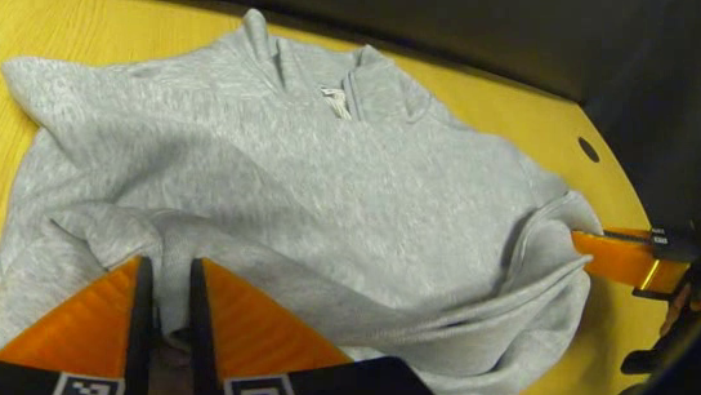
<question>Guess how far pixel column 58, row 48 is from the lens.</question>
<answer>184 mm.</answer>
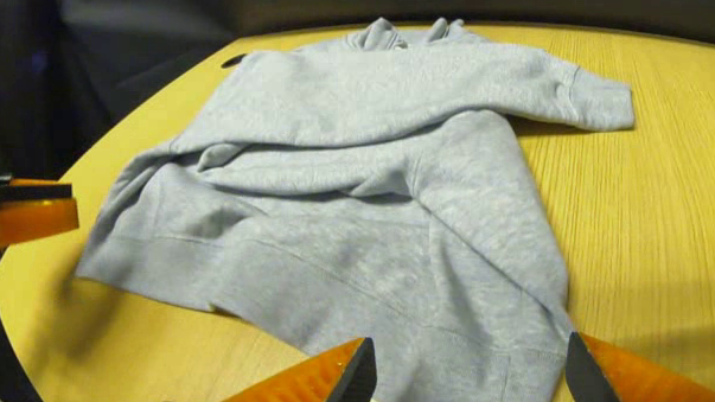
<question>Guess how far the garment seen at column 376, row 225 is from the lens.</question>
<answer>245 mm.</answer>
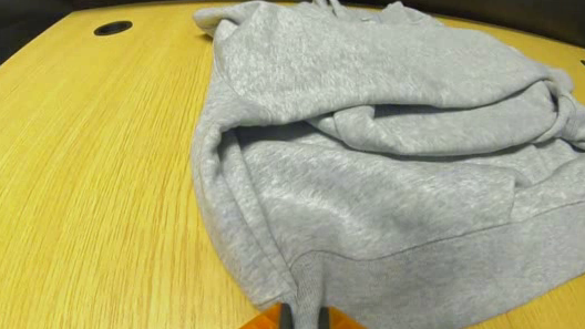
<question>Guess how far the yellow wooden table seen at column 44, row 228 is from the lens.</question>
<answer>162 mm.</answer>
